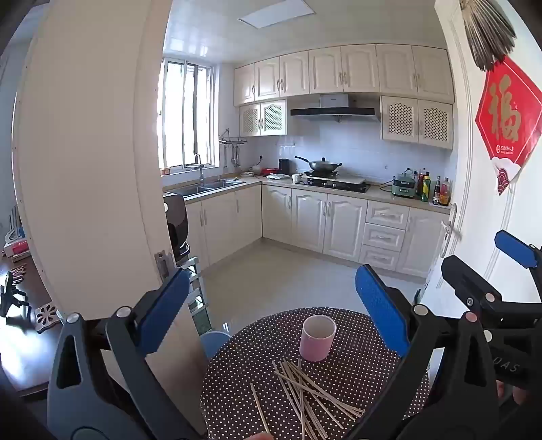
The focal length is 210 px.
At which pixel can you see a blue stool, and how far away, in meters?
(213,342), 0.952 meters

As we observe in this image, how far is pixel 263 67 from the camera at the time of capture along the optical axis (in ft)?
7.007

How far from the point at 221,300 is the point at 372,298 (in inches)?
66.03

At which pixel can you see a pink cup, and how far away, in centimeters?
(317, 343), 39.2 centimeters

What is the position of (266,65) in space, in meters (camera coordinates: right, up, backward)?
(-0.083, 1.758, -2.110)

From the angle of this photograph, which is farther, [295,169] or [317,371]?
[295,169]

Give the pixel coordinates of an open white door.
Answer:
[491, 203]

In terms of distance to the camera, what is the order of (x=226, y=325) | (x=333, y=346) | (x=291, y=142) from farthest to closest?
(x=291, y=142) > (x=226, y=325) > (x=333, y=346)

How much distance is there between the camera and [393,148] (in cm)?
192.5

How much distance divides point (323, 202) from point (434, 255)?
123.5cm

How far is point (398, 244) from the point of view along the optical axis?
1.663m

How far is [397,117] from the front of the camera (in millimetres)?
1603

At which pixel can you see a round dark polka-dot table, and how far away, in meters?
(359,372), 0.361 meters

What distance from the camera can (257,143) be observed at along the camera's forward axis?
2.952 meters

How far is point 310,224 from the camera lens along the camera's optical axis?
217.7 centimetres

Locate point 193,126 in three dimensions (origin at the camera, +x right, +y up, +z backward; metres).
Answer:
(-0.946, 0.985, -2.220)

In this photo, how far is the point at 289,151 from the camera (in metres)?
2.701

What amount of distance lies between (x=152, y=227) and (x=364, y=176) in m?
2.293

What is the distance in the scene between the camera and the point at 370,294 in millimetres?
95

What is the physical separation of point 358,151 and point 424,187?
887 mm

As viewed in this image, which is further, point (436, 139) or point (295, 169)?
point (295, 169)
